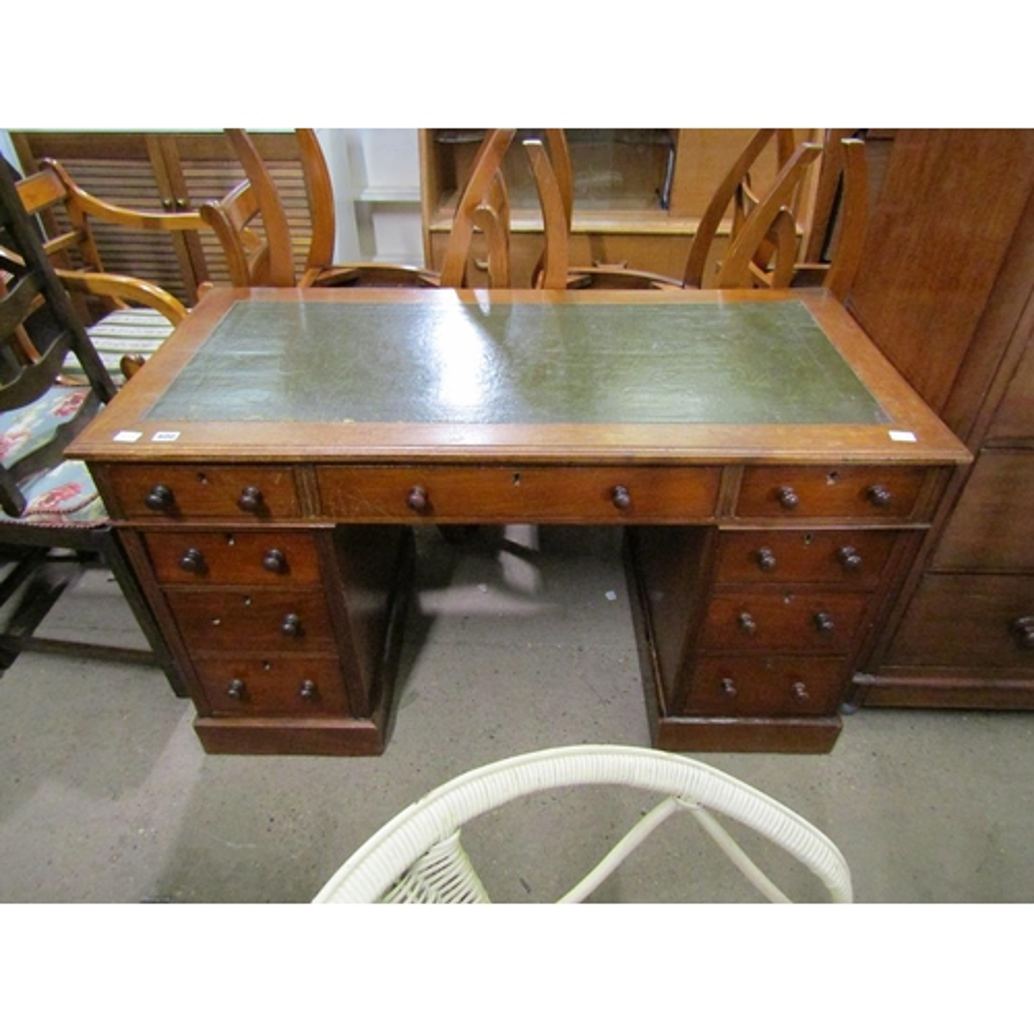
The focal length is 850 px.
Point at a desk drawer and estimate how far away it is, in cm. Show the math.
Location: (518, 495)
Edge pixels: (323, 495), (716, 495)
Size in pixels = 716 − 323 = 393 px
Actual size ≈ 61.6 cm
Distance = focal length × actual size / size in pixels = 850 × 61.6 / 393 = 133.2 cm
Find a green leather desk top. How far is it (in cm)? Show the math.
Location: (520, 367)
Edge pixels: (185, 367), (848, 367)
Size in pixels = 848 − 185 = 663 px
Actual size ≈ 113.9 cm
Distance = focal length × actual size / size in pixels = 850 × 113.9 / 663 = 146.0 cm
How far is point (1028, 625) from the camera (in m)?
1.594
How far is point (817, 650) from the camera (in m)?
1.547
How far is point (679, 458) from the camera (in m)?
1.282
